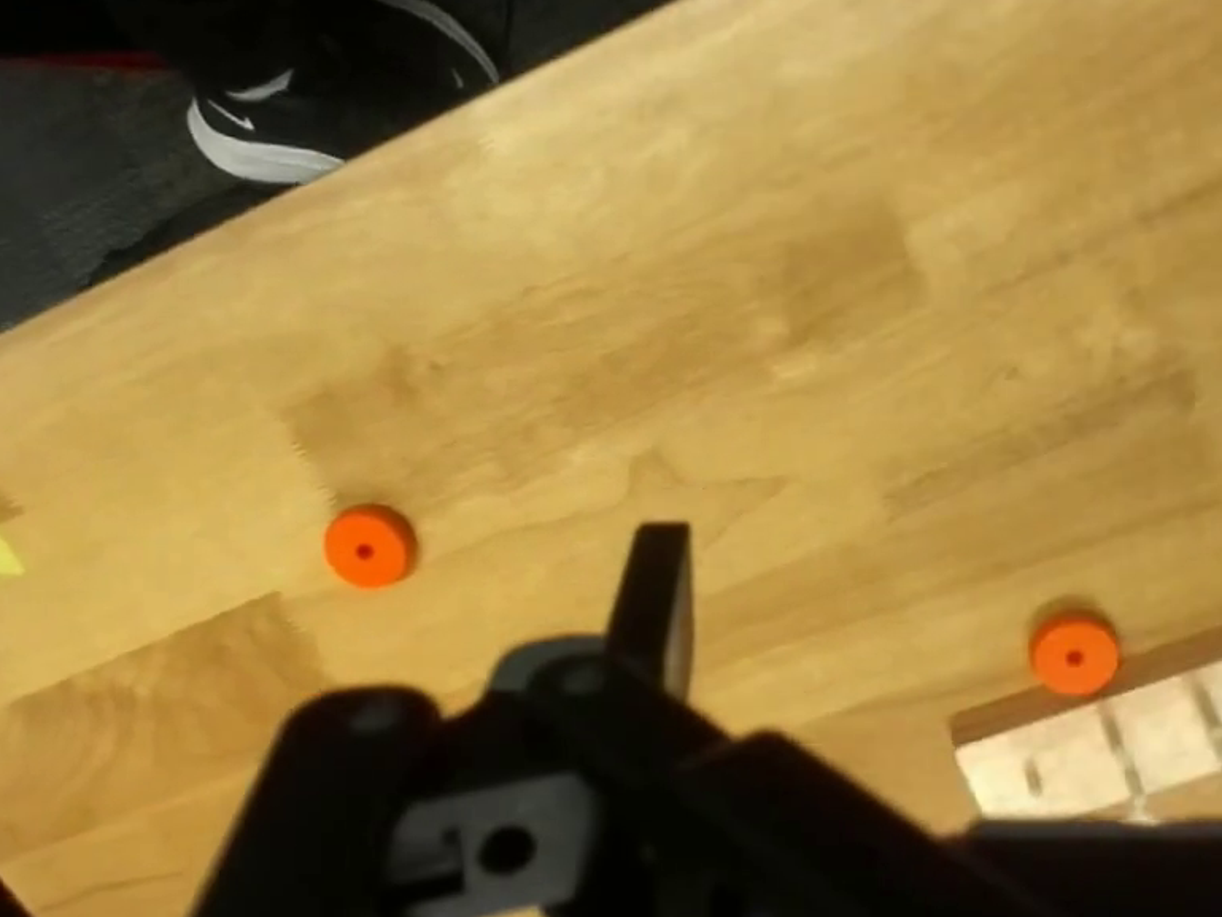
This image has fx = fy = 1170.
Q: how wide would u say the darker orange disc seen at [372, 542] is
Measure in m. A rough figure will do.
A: 0.04 m.
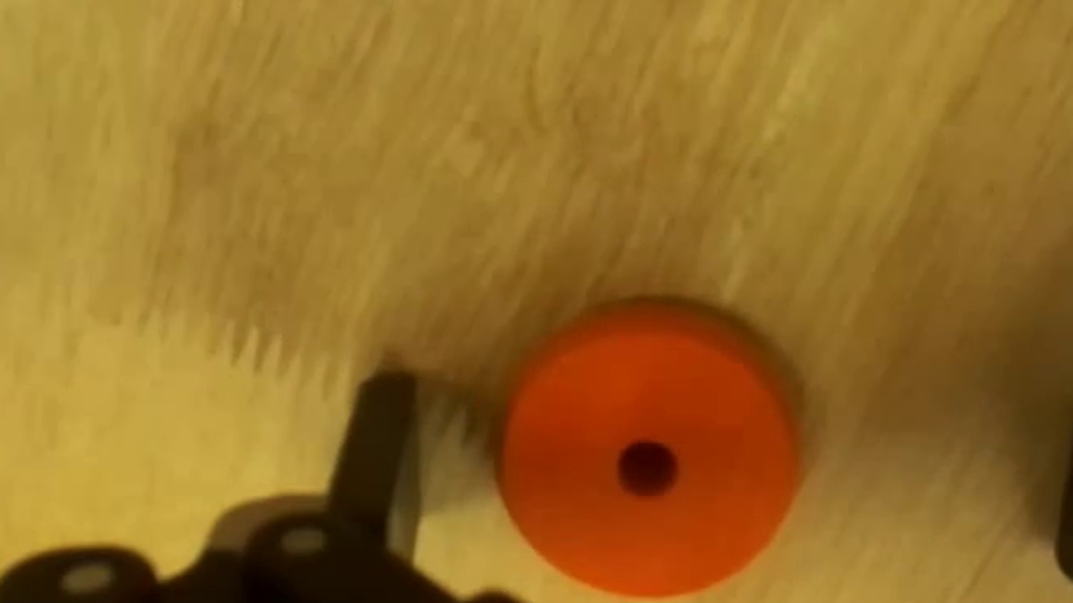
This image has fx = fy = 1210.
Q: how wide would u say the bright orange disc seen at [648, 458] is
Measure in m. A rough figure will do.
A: 0.03 m.
